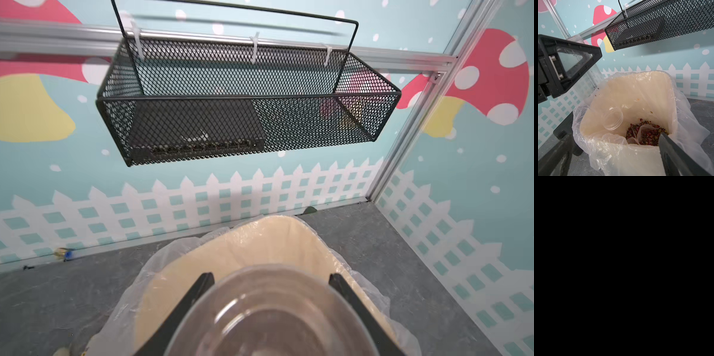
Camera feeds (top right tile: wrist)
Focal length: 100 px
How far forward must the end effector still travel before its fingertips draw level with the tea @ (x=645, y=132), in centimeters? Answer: 21.5cm.
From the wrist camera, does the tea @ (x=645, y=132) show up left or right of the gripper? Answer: Right.
